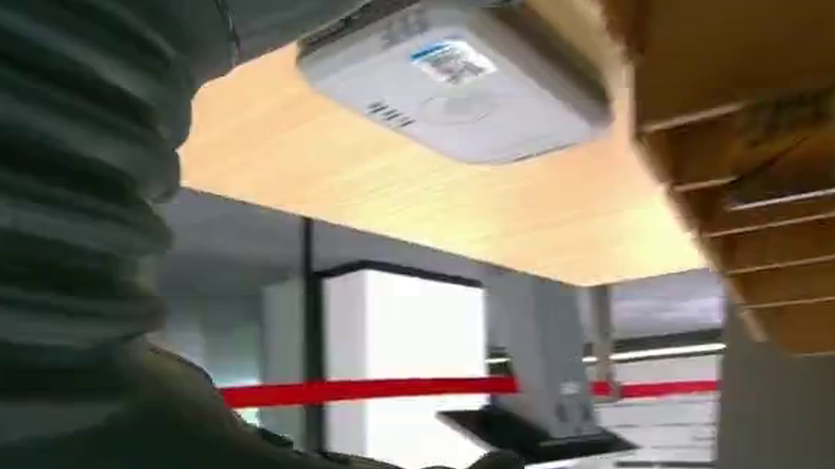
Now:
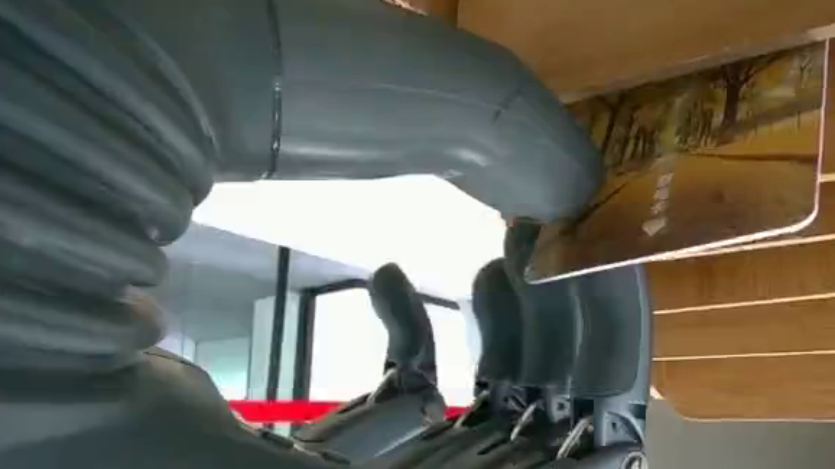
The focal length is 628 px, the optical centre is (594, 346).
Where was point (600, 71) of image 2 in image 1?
[787, 81]
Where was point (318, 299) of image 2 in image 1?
[326, 282]
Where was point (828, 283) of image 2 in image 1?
out of view
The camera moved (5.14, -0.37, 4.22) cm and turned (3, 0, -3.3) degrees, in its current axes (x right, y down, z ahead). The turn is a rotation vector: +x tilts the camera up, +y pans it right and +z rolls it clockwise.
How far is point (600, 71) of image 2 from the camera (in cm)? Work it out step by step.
Match in image 1: (787, 81)
Lens distortion: small
Corrected for the turn = (787, 81) rotated by (-3, 0, 3.3) degrees = (797, 130)
Parallax in x = 797 - 600 = 197 px
Pixels from centre = 797 - 594 = 203 px
Depth = (focal length * move right - pixels from centre * move ahead) / parallax = (628 * 5.14 - 203 * 4.22) / 197 = (3227.92 - 856.66) / 197 = 2371.26 / 197 = 12.0 cm
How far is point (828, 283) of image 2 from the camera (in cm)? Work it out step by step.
Match in image 1: out of view, so can't triangulate
Depth by eye ~ 17.0 cm
